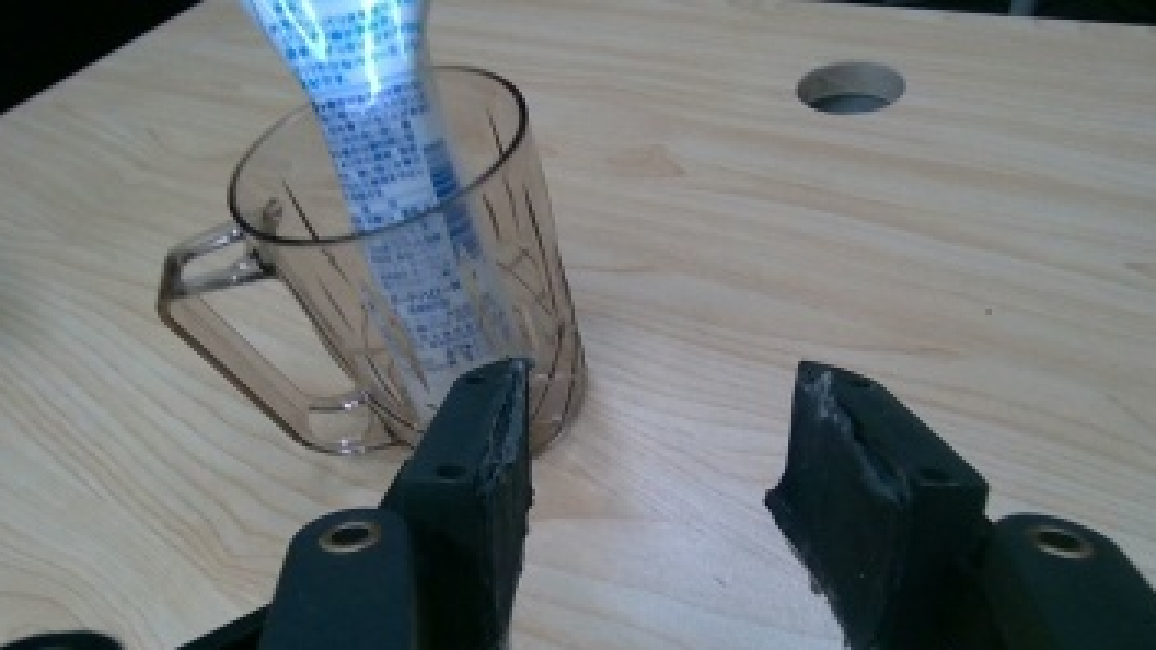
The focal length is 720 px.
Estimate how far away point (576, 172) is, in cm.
33.5
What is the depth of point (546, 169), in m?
0.341
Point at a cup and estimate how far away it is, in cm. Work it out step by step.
Pixel: (510, 297)
Opposite edges: (174, 331), (555, 244)
Size in the image = sqrt((555 - 174)**2 + (331 - 244)**2) = 391 px
Real size ~ 10.5 cm
Distance from the camera = focal length * real size / size in the image = 720 * 10.5 / 391 = 19.3 cm
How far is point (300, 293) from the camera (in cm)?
18.2
